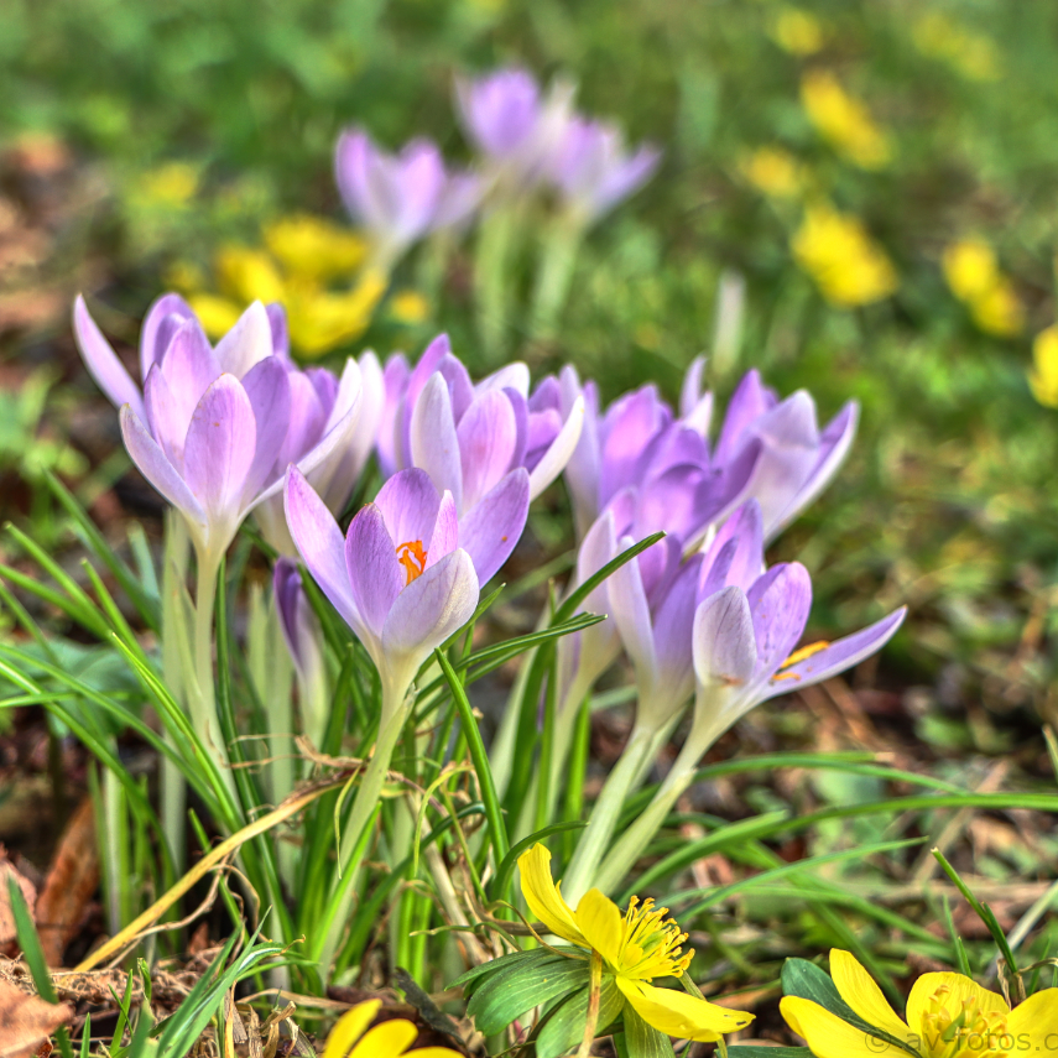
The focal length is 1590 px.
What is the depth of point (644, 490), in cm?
25.2
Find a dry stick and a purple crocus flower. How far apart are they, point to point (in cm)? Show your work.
Dry stick: at (204, 870), depth ≈ 24.7 cm
Purple crocus flower: at (210, 415), depth ≈ 23.1 cm
Difference across the image ≈ 6.9 cm
Depth difference = 24.7 − 23.1 = 1.6 cm
Total distance = √(difference across the image² + depth difference²) = √(6.9² + 1.6²) = 7.1 cm
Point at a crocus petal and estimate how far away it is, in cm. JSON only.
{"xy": [321, 543], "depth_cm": 22.6}
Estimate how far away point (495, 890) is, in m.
0.254
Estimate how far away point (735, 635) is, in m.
0.233
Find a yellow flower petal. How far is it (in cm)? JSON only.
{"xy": [679, 1011], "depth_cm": 22.0}
